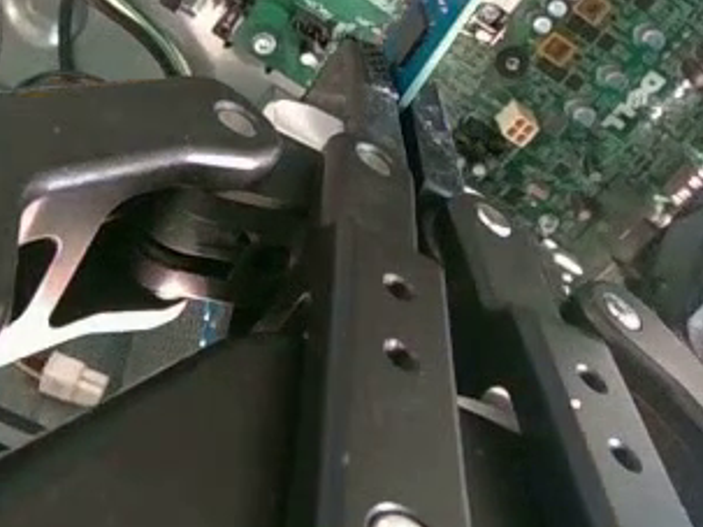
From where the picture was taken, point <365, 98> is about 14.8 centimeters away.
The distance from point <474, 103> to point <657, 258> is 8.3 centimeters.
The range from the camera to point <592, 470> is 8.5 centimeters.
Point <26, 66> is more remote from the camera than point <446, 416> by 24.0 centimeters.
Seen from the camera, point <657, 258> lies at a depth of 29.9 centimeters.
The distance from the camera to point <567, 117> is 32.9 centimeters.
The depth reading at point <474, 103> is 33.0 centimeters.
